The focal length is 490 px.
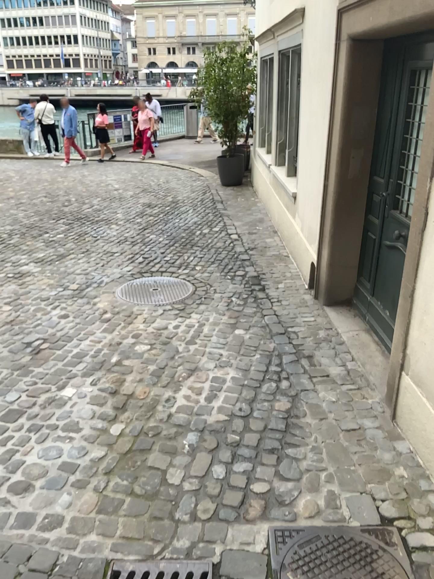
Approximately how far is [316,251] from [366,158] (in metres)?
0.80

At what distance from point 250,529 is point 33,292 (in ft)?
10.1

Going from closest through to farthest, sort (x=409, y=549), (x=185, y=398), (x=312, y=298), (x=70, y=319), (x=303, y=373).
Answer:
1. (x=409, y=549)
2. (x=185, y=398)
3. (x=303, y=373)
4. (x=70, y=319)
5. (x=312, y=298)

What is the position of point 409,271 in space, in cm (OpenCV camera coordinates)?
(97, -6, 244)

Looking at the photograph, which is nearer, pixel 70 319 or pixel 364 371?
pixel 364 371

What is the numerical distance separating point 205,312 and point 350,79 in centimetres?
201

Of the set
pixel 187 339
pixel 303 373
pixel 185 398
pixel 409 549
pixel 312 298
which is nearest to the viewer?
pixel 409 549

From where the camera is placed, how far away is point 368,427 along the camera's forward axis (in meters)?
2.56

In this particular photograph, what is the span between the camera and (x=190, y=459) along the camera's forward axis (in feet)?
7.66

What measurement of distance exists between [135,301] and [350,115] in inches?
87.5

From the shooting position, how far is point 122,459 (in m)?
2.32

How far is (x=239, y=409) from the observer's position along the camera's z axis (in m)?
2.72

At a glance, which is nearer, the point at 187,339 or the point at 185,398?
the point at 185,398

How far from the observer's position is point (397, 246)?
3225 millimetres

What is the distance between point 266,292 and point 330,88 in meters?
1.72

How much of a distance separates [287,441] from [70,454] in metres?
1.07

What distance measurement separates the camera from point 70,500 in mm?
2072

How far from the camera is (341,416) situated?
8.73 feet

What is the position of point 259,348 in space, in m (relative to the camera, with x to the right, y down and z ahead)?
(0.31, 0.45, 3.38)

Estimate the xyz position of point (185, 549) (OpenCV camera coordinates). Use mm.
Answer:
(-118, 1024, 1869)

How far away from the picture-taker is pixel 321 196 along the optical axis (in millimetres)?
3766

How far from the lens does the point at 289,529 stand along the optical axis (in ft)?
6.37

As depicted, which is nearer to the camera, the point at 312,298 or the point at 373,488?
the point at 373,488
